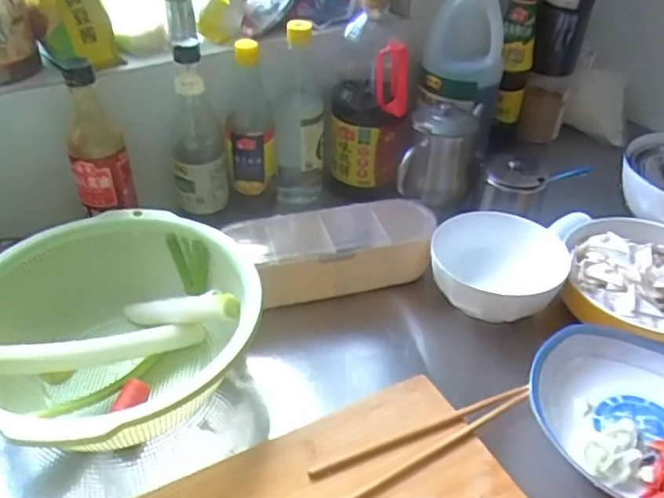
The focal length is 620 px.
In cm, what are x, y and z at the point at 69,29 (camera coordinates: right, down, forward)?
(-29.1, -24.3, 68.7)

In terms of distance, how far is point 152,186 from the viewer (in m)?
0.784

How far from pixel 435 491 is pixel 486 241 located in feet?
1.042

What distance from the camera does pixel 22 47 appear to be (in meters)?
0.677

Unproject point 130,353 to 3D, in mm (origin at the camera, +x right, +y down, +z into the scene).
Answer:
(-194, 101, 597)

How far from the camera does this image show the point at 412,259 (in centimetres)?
70.9

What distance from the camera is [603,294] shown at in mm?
682

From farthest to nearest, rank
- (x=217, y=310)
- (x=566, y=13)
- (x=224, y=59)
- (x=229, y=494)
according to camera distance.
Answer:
(x=566, y=13) → (x=224, y=59) → (x=217, y=310) → (x=229, y=494)

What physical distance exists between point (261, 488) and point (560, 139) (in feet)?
2.551

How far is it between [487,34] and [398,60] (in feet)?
0.546

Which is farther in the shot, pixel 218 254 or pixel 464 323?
pixel 464 323

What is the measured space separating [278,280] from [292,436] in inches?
7.05

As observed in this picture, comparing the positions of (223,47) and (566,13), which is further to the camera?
(566,13)

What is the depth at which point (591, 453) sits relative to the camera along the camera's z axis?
541 millimetres

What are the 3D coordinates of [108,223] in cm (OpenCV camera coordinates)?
(-23.7, -2.7, 65.8)

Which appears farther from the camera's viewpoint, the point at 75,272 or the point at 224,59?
the point at 224,59

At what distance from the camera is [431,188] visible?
33.72 inches

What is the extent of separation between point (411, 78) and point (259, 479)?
1.978 ft

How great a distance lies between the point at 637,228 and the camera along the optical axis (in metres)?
0.767

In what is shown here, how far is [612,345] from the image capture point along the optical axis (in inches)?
25.13

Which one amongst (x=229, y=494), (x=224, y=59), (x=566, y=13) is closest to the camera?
(x=229, y=494)

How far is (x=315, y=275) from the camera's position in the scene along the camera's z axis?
27.10 inches

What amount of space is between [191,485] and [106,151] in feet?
1.234
